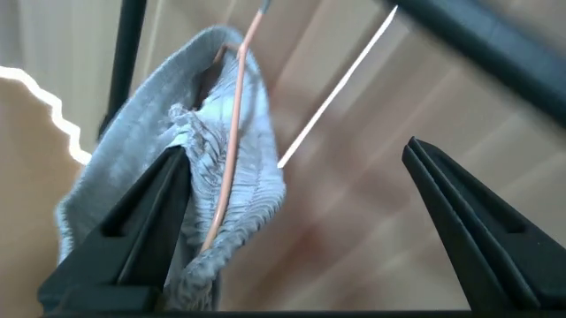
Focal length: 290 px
Question: Tell me how far into the scene the surface at (23, 134) sits, measured from the camera. A rough figure will do.
Answer: 0.98 m

Question: Has the surface at (15, 160) got more than 2 m of space between it and the camera?
Answer: no

Question: how far away is the surface at (41, 165) from the camera in this shot
A rough figure will do.
Answer: 0.96 m

Question: what depth is the surface at (56, 175) at
A rough figure will do.
Answer: 0.96 m

Question: does the camera sit more than 2.2 m from the surface at (29, 176)
Answer: no

Question: Between the surface at (25, 227) and the surface at (52, 164), which is further from where the shot was taken?
Answer: the surface at (52, 164)

Question: Work out how far the surface at (41, 165) is from the surface at (29, 176). A rough figure will do.
Answer: 0.05 m

